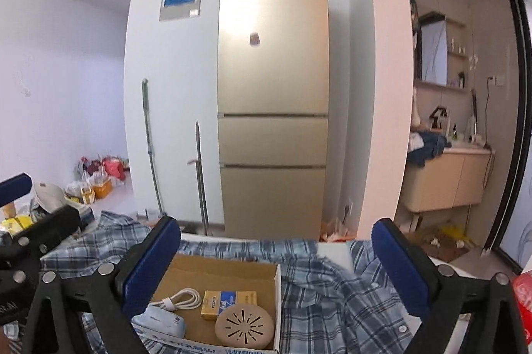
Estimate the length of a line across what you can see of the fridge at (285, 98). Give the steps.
True span ≈ 51.7 cm
Endpoints: (217, 98), (328, 99)
Apparent span = √((328 - 217)² + (99 - 98)²) = 111 px
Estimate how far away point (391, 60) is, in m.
1.07
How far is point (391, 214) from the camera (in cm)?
128.6
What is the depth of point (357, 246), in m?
0.47
